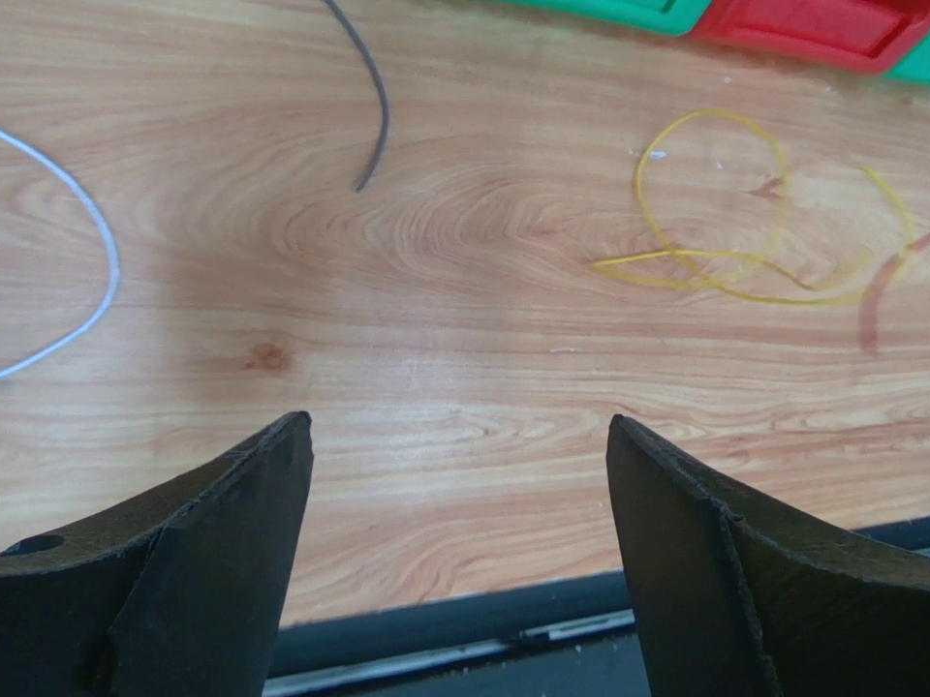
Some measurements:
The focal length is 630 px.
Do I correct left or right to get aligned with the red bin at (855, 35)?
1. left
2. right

2. right

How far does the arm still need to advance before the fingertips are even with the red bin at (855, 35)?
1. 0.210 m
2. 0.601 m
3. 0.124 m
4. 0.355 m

1. 0.210 m

